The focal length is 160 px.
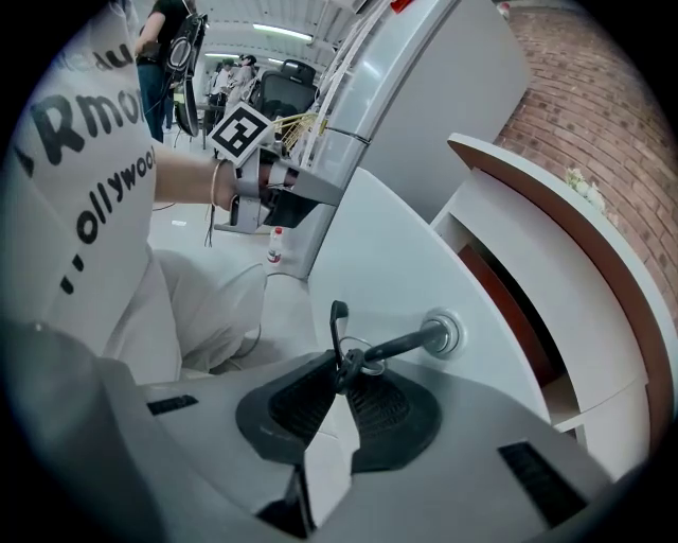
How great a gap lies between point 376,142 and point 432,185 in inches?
12.19

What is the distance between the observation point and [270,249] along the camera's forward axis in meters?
0.747

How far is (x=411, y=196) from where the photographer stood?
582 millimetres

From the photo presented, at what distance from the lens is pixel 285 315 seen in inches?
26.17

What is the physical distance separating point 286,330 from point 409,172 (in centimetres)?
77.9

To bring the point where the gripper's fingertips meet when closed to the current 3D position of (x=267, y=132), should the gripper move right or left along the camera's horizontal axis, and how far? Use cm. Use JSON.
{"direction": "left", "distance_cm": 7.7}

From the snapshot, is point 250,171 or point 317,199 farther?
point 317,199

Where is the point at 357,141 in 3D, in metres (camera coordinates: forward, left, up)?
(0.380, -0.042, 0.374)

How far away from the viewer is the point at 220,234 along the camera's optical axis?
808 mm

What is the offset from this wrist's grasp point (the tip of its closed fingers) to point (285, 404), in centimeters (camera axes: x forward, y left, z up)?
(-5.0, 1.8, -0.6)

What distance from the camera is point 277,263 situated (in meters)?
0.804

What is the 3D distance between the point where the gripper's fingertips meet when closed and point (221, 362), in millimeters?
567

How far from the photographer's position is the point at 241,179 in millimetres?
146

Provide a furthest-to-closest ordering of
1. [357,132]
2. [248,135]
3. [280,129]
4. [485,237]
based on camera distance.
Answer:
1. [280,129]
2. [357,132]
3. [485,237]
4. [248,135]

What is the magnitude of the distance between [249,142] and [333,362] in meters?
0.227

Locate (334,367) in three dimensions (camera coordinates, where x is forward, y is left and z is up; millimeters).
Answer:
(99, 6, -65)

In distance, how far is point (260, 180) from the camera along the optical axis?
168 millimetres

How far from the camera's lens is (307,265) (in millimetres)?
740

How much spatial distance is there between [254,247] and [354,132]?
771 millimetres

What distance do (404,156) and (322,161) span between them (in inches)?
13.46

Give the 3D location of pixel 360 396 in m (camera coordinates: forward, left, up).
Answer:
(0.083, -0.011, -0.076)

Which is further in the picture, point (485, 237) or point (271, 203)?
point (271, 203)

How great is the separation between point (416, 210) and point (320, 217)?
427mm

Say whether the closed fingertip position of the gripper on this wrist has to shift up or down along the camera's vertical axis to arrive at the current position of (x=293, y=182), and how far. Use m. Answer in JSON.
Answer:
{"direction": "up", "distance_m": 0.164}

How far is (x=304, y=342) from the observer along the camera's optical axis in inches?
24.33

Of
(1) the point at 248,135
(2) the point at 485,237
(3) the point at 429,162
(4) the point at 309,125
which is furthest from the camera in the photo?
(4) the point at 309,125

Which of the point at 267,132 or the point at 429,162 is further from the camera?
the point at 429,162
